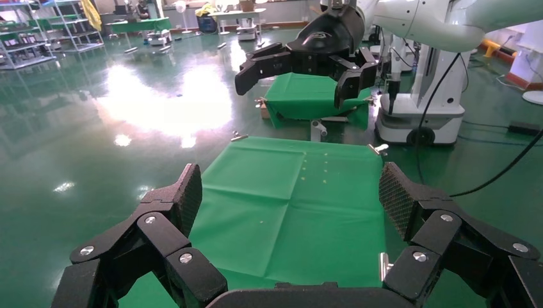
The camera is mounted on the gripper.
is the surface at 527,222 nearer to camera compared to the surface at 440,179
Yes or no?
Yes

Which object has the greater depth, the surface at 76,239 or the surface at 105,185?
The surface at 105,185

What's the depth of the surface at 344,171 in this frame?
0.96 m

